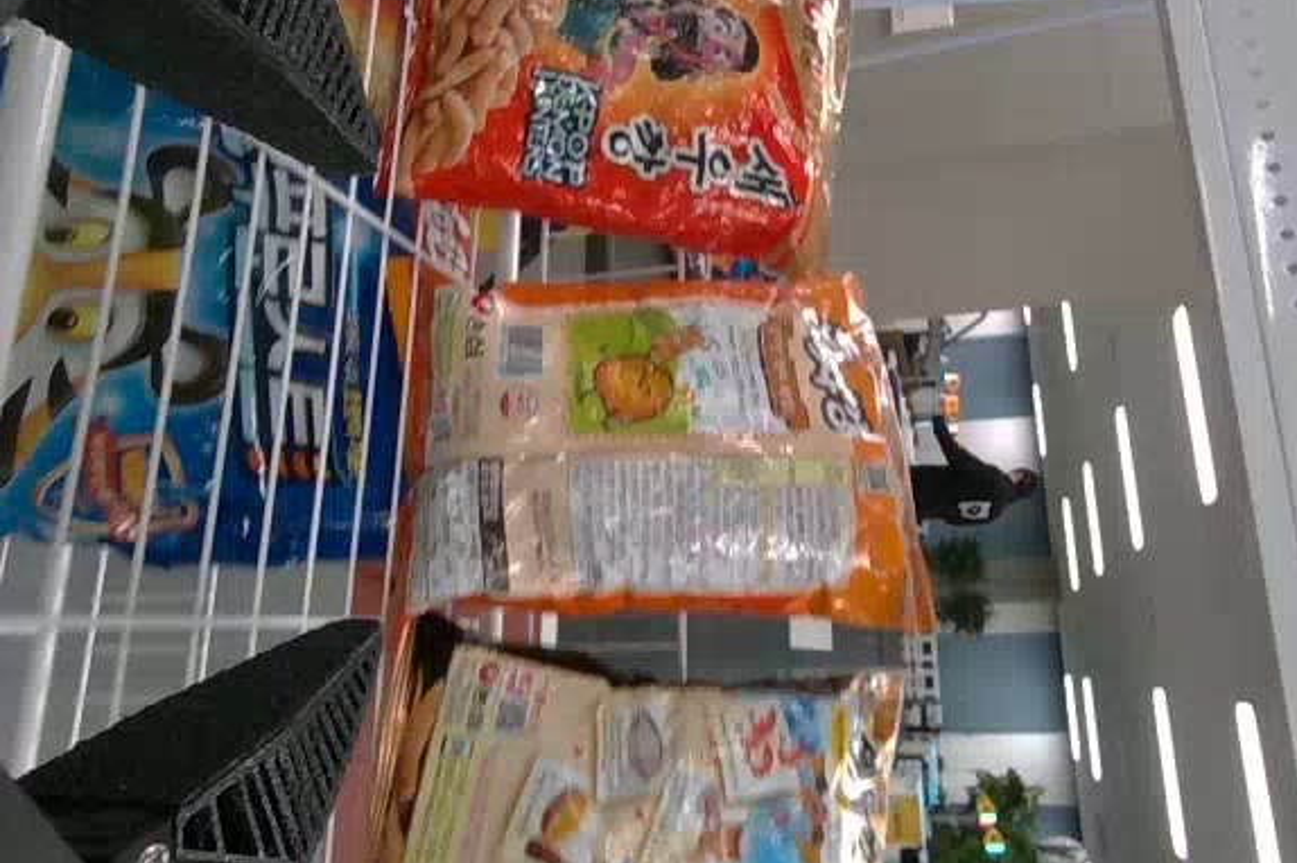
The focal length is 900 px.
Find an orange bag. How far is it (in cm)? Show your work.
Pixel: (604, 82)
Endpoints: (418, 31), (837, 116)
Size in the image = sqrt((837 - 418)^2 + (116 - 31)^2) = 428 px
Actual size: about 20.2 cm
Depth = focal length * actual size / size in the image = 900 * 20.2 / 428 = 42.5 cm
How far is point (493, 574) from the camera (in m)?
0.336
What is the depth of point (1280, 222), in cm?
38.2
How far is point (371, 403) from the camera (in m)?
0.406
